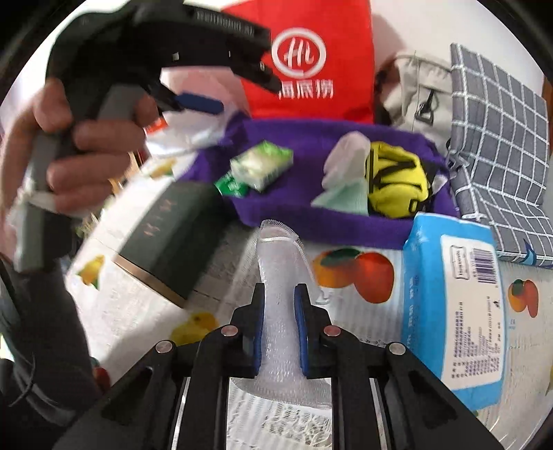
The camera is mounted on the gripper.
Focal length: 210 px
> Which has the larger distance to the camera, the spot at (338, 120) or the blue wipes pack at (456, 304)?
the spot at (338, 120)
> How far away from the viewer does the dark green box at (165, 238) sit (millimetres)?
172 mm
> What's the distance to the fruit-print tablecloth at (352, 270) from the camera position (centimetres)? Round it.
19 cm
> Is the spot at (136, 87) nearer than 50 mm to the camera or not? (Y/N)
N
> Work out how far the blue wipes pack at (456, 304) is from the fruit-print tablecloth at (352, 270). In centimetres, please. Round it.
11 cm
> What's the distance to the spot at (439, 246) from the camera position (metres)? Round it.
0.13 m
